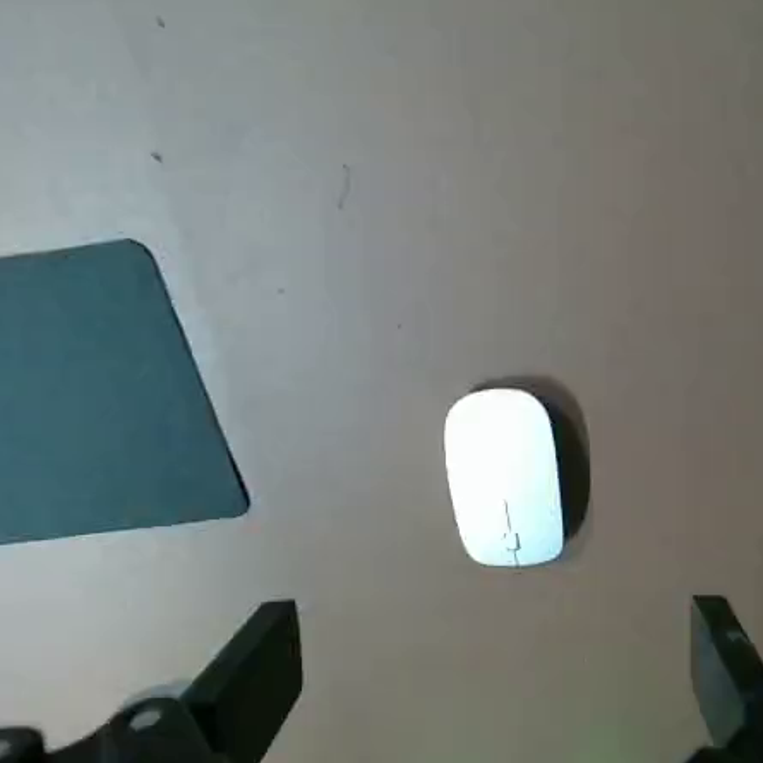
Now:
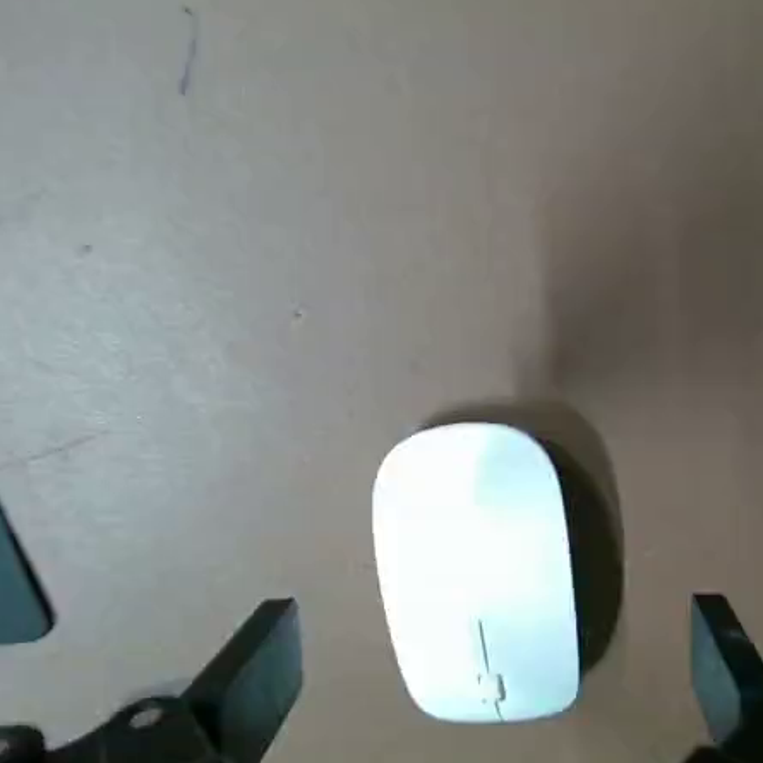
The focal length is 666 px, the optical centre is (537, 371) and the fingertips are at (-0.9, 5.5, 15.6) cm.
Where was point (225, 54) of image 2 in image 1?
[364, 188]
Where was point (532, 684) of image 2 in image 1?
[536, 542]
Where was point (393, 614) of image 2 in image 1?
[455, 497]
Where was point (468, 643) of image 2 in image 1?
[499, 514]
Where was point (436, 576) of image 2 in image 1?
[480, 476]
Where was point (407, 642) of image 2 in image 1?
[462, 513]
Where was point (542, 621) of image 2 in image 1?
[541, 503]
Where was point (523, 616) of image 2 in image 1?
[530, 501]
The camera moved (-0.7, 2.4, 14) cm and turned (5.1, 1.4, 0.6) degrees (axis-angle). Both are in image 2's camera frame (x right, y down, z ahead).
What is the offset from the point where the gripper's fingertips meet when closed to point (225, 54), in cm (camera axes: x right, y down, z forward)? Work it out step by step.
In image 1: (364, 188)
Lens distortion: small
Corrected for the turn = (364, 188) rotated by (-5.1, -1.4, -0.6) degrees = (349, 251)
Shift in y = 251 - 54 = 197 px
Pixels from centre = 251 - 371 = -120 px
Depth = (focal length * move down - pixels from centre * move ahead) / shift = (666 * 2.4 - (-120) * 14) / 197 = (1598.4 - (-1680)) / 197 = 3278.4 / 197 = 16.6 cm
Right of the camera ≈ -7.9 cm
Down from the camera ≈ -8.0 cm
Offset = (right, down, depth) - fingertips = (-7.9, -8.0, 16.6) - (-0.9, 5.5, 15.6) = (-7.0, -13.5, 1.0) cm
Would the fingertips close on that exact spot? no
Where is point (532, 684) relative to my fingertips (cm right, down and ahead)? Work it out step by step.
In image 1: (536, 542)
Lens distortion: small
Corrected for the turn = (536, 542) rotated by (-5.1, -1.4, -0.6) degrees = (522, 607)
Shift in y = 607 - 684 = -77 px
Pixels from centre = 607 - 371 = 236 px
Depth = (focal length * move down - pixels from centre * move ahead) / shift = (666 * 2.4 - 236 * 14) / (-77) = (1598.4 - 3304) / (-77) = -1705.6 / (-77) = 22.2 cm
Right of the camera = (x - centre x) * depth / focal length = (532 - 537) * 22.2 / 666 = -0.2 cm
Down from the camera = (y - centre y) * depth / focal length = (684 - 371) * 22.2 / 666 = 10.4 cm
Offset = (right, down, depth) - fingertips = (-0.2, 10.4, 22.2) - (-0.9, 5.5, 15.6) = (0.7, 4.9, 6.6) cm
Would the fingertips close on that exact spot? no
